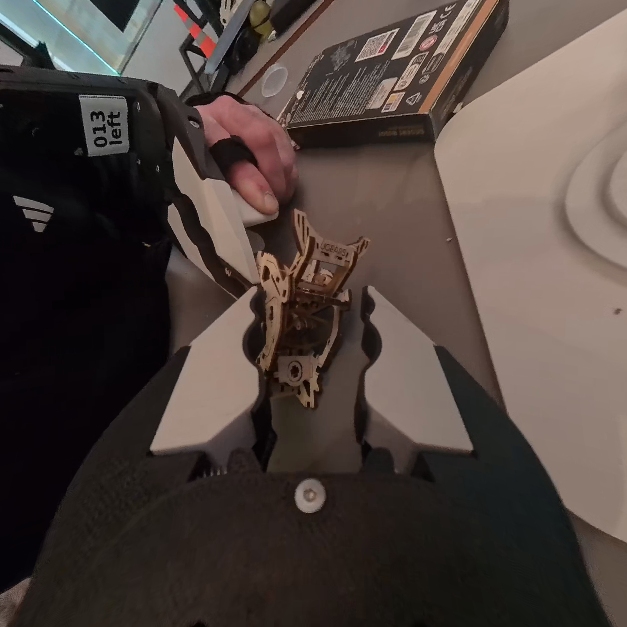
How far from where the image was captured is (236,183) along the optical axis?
0.568 ft

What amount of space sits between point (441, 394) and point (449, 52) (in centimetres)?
21.9

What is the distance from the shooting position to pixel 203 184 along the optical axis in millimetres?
150

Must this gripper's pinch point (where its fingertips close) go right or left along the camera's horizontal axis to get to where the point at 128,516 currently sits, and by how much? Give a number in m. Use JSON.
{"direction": "left", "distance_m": 0.035}

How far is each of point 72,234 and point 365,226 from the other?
1.012 feet

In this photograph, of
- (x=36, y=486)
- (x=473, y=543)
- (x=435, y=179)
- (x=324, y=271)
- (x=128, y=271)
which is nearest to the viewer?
(x=473, y=543)

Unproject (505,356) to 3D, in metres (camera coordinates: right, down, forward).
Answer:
(0.085, 0.019, 0.116)

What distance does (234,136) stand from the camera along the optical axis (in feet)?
0.567

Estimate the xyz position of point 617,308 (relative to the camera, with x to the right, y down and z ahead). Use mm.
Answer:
(116, -2, 100)

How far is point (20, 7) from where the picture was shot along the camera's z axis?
10.018 feet

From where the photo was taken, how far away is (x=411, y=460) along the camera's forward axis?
6.4 cm

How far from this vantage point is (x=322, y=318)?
160 millimetres

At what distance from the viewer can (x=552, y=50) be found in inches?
6.03

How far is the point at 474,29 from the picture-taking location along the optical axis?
16.3cm

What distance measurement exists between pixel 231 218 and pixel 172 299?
0.261 m

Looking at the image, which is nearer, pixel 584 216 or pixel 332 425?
pixel 584 216

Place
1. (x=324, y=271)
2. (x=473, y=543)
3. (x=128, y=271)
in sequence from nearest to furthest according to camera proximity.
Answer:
(x=473, y=543) < (x=324, y=271) < (x=128, y=271)

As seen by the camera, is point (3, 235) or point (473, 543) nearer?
point (473, 543)

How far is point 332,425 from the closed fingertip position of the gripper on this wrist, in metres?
0.083

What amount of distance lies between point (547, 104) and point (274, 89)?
1.195 feet

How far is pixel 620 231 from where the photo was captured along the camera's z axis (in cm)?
10.4

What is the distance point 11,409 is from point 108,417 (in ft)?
0.217

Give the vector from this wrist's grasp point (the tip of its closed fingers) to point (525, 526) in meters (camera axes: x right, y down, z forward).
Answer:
(0.039, 0.055, -0.103)

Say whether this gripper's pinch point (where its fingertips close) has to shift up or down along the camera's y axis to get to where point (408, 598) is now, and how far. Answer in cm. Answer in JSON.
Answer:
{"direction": "down", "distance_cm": 5.6}

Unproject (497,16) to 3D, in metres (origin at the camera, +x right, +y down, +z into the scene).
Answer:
(0.116, -0.188, 0.166)

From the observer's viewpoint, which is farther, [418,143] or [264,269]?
[418,143]

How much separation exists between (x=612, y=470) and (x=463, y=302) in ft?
0.260
